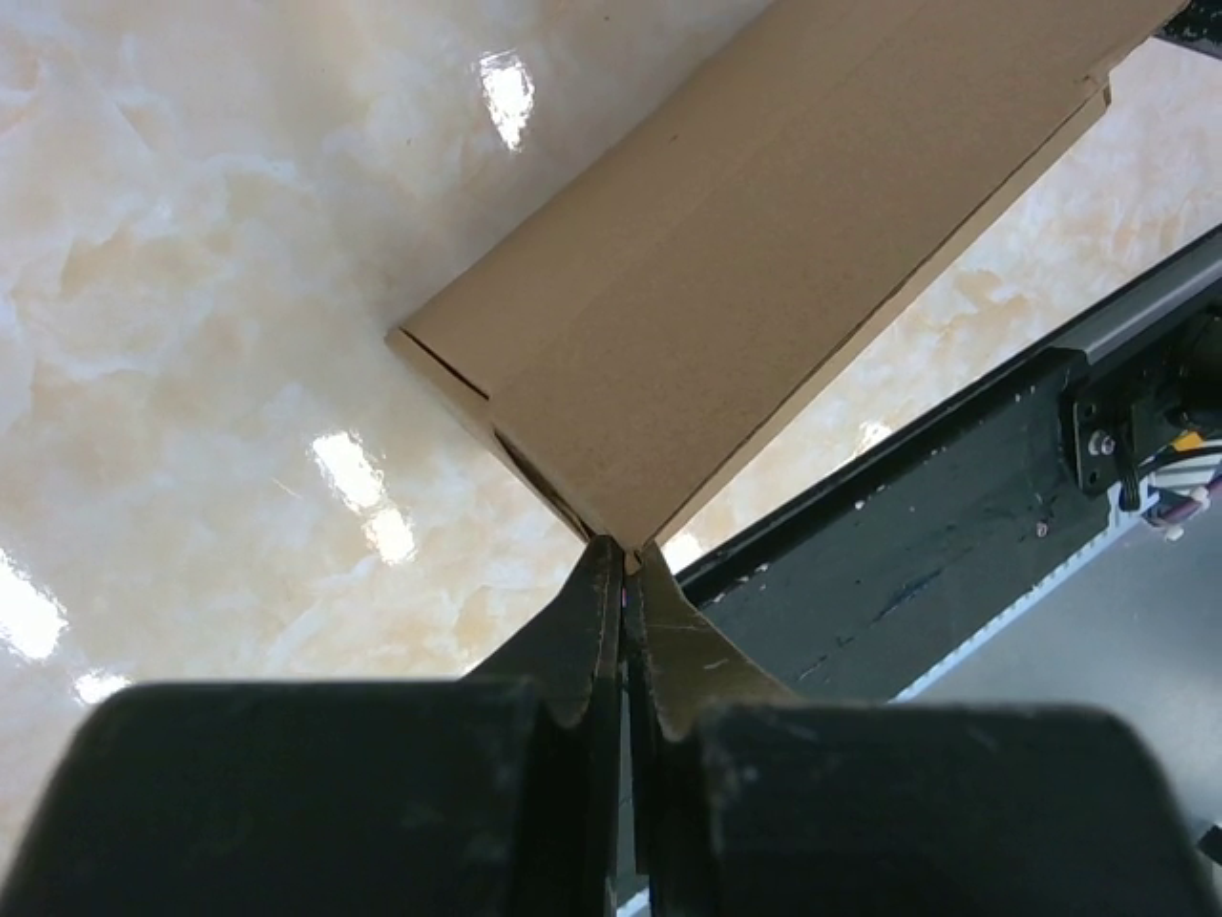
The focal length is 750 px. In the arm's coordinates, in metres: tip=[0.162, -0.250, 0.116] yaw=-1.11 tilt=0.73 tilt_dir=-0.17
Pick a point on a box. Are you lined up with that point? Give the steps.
Box: pixel (655, 323)
Going straight down, the gripper lands at: (475, 434)
Offset right in the picture ≈ 0.012 m
Offset up in the picture ≈ 0.044 m
Picture right, in the arm's axes = (cos(yaw), sin(yaw)) = (cos(-1.11), sin(-1.11)) = (0.445, -0.896)
Picture up, in the arm's axes = (-sin(yaw), cos(yaw)) = (0.896, 0.445)
Move = offset right × picture right + offset up × picture up = 0.012 × (0.445, -0.896) + 0.044 × (0.896, 0.445) = (0.045, 0.009) m
New position = tip + move = (0.162, -0.250) + (0.045, 0.009) = (0.207, -0.241) m
Distance to move = √(0.045² + 0.009²) = 0.046 m
Lined up (within 0.02 m)? 0.046 ≥ 0.02, so no
